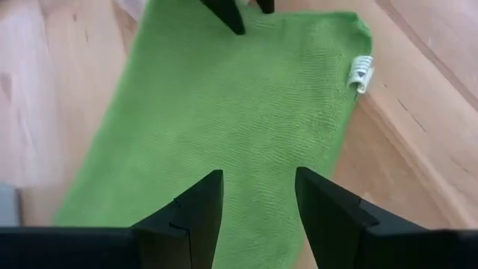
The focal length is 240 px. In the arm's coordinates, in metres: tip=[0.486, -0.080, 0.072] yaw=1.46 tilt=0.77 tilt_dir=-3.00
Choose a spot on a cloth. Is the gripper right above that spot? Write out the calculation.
Cloth: pixel (239, 112)
Going straight down, the gripper lands at: (276, 198)
Gap right in the image ~ -0.024 m
Gap up in the image ~ 0.064 m
Image right, in the arm's axes = (cos(yaw), sin(yaw)) = (cos(1.46), sin(1.46)) = (0.111, 0.994)
Image up, in the arm's axes = (-sin(yaw), cos(yaw)) = (-0.994, 0.111)
Move = gap right * image right + gap up * image up = -0.024 * (0.111, 0.994) + 0.064 * (-0.994, 0.111) = (-0.066, -0.017) m
Goal = tip + move = (0.486, -0.080) + (-0.066, -0.017) = (0.420, -0.097) m
Distance to move = sqrt((-0.066)**2 + (-0.017)**2) = 0.068 m
Lined up (within 0.02 m)? 0.068 >= 0.02, so no
